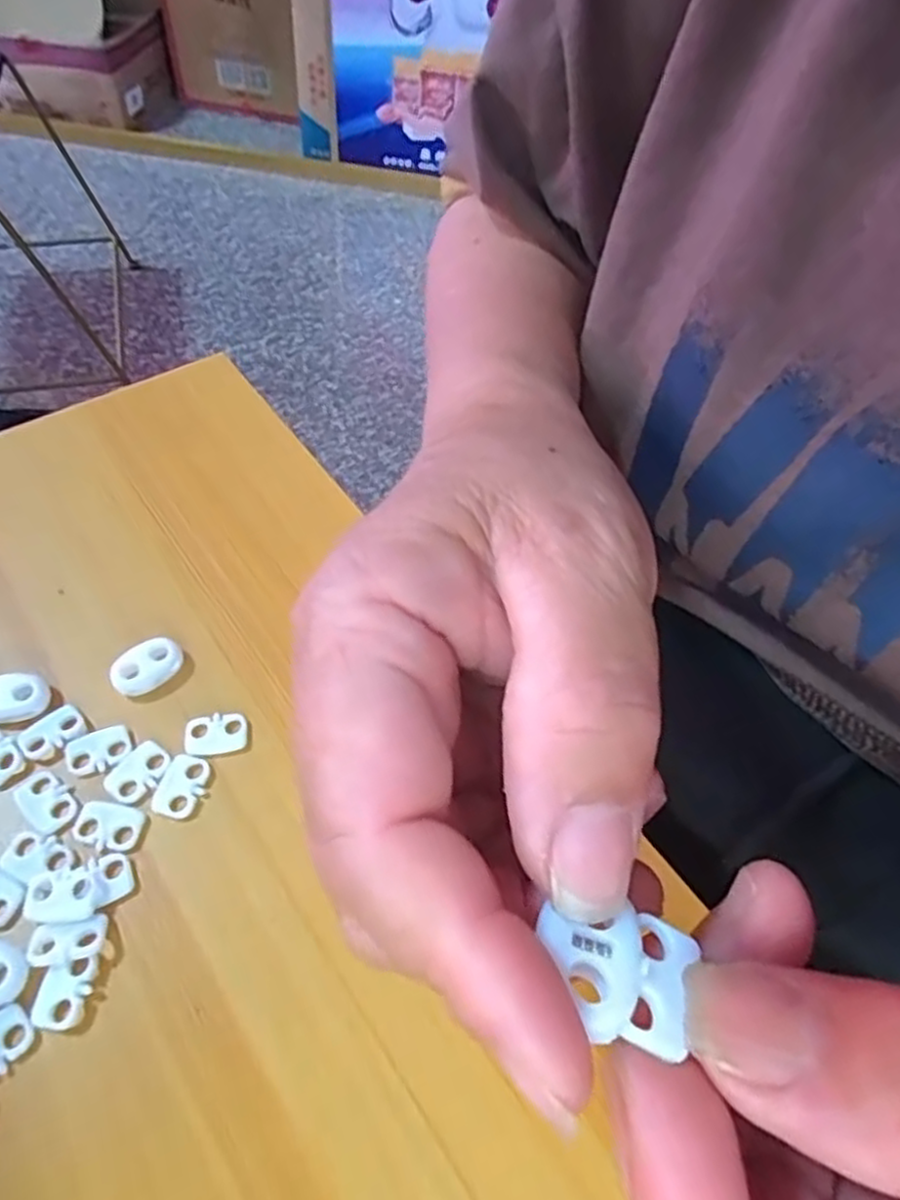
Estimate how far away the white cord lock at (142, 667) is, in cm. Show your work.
Edges: (112, 687), (181, 648)
Actual size ~ 2.5 cm
Apparent size = sqrt((181 - 112)**2 + (687 - 648)**2) = 79 px
Focal length ~ 710 px
Distance from the camera = focal length * actual size / apparent size = 710 * 2.5 / 79 = 22.5 cm
